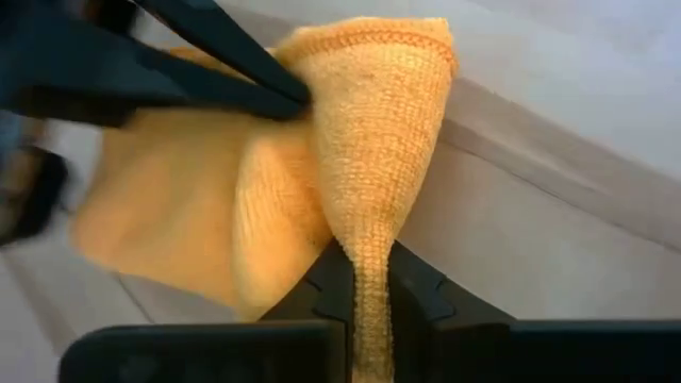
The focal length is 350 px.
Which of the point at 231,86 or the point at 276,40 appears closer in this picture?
the point at 231,86

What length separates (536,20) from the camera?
0.370 ft

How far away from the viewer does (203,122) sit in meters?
0.129

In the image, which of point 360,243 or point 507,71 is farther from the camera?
point 507,71

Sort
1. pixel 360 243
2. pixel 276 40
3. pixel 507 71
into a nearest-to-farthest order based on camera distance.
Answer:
pixel 360 243, pixel 507 71, pixel 276 40

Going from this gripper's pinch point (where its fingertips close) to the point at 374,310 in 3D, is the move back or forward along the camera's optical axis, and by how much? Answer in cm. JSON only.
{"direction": "back", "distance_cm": 2.8}

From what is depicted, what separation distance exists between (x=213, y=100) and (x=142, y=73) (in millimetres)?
20

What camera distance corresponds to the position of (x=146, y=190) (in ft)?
0.436

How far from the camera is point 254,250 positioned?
0.099 metres

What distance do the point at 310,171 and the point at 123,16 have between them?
7.2cm

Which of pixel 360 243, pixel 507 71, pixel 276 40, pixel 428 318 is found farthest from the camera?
pixel 276 40

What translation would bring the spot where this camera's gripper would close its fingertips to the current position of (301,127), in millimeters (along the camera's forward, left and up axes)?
(2, 23, 39)

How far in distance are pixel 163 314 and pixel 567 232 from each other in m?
0.144

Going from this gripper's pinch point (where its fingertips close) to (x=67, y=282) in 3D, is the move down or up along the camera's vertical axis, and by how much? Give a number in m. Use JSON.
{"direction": "down", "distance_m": 0.023}

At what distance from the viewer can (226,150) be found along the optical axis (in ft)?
0.405

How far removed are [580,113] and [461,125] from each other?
3.4 centimetres

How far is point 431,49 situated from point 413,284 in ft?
0.229

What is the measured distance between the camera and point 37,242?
0.169 m

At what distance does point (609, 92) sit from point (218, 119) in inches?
4.98

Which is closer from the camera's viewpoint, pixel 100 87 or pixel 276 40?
pixel 100 87

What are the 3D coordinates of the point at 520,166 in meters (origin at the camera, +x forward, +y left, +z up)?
(0.104, -0.055, 0.007)

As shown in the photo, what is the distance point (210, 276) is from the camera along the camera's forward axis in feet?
0.390

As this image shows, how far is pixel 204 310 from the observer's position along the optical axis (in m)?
0.130

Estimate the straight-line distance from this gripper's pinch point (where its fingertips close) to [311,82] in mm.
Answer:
56

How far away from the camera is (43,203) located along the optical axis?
13.6cm

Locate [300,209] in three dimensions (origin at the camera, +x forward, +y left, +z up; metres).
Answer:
(0.102, 0.011, -0.005)

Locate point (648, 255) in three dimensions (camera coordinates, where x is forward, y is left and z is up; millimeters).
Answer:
(89, -81, -17)
